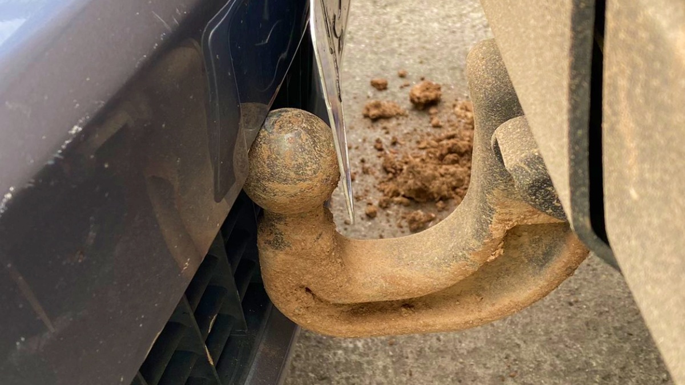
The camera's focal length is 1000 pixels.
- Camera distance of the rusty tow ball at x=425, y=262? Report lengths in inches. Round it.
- 22 in
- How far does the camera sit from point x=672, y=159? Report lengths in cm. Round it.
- 36 cm
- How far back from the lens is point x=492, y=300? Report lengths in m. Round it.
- 0.59 m
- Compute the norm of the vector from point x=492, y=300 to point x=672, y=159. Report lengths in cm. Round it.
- 24 cm
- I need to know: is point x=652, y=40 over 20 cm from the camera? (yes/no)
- yes
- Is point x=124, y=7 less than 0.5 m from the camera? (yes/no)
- yes
